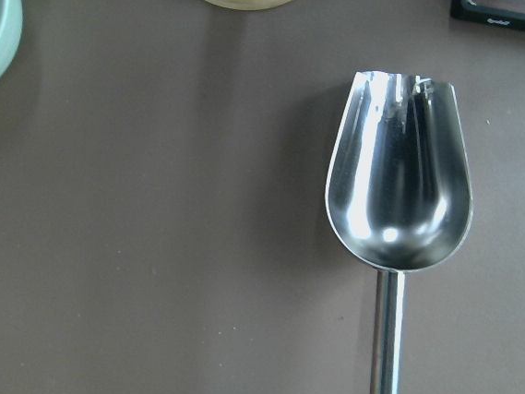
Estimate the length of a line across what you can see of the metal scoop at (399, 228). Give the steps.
Real span ≈ 21.2 cm
Opposite edges: (399, 74), (399, 378)
Apparent span = 378 − 74 = 304 px
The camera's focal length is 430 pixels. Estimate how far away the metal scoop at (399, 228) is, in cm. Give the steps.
Distance = focal length × real span / apparent span = 430 × 21.2 / 304 = 30.0 cm
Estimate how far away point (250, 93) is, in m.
0.314
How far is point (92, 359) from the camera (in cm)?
31.0
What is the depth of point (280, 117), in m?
0.315
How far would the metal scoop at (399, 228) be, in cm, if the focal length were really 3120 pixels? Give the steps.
Distance = focal length × real span / apparent span = 3120 × 21.2 / 304 = 217.6 cm
